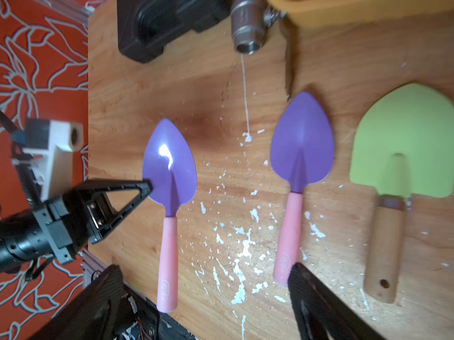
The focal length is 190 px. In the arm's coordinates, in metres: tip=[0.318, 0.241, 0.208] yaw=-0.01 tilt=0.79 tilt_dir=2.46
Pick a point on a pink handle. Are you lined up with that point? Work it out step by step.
Pink handle: pixel (286, 259)
Spot straight below the gripper: (295, 211)
Gap right in the picture ≈ -0.005 m
Gap up in the picture ≈ -0.051 m
Picture right, in the arm's axes = (cos(yaw), sin(yaw)) = (cos(-0.01), sin(-0.01)) = (1.000, -0.010)
Picture up, in the arm's axes = (-sin(yaw), cos(yaw)) = (0.010, 1.000)
Move = gap right × picture right + gap up × picture up = -0.005 × (1.000, -0.010) + (-0.051) × (0.010, 1.000) = (-0.006, -0.051) m
Goal = tip + move = (0.318, 0.241) + (-0.006, -0.051) = (0.312, 0.190) m
Distance to move = √((-0.006)² + (-0.051)²) = 0.051 m
Lined up (within 0.02 m)? 0.051 ≥ 0.02, so no
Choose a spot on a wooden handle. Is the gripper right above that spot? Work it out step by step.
Wooden handle: pixel (383, 265)
Spot straight below the gripper: (295, 211)
Gap right in the picture ≈ 0.077 m
Gap up in the picture ≈ -0.033 m
Picture right, in the arm's axes = (cos(yaw), sin(yaw)) = (cos(-0.01), sin(-0.01)) = (1.000, -0.010)
Picture up, in the arm's axes = (-sin(yaw), cos(yaw)) = (0.010, 1.000)
Move = gap right × picture right + gap up × picture up = 0.077 × (1.000, -0.010) + (-0.033) × (0.010, 1.000) = (0.077, -0.034) m
Goal = tip + move = (0.318, 0.241) + (0.077, -0.034) = (0.395, 0.207) m
Distance to move = √(0.077² + (-0.034)²) = 0.084 m
Lined up (within 0.02 m)? 0.084 ≥ 0.02, so no
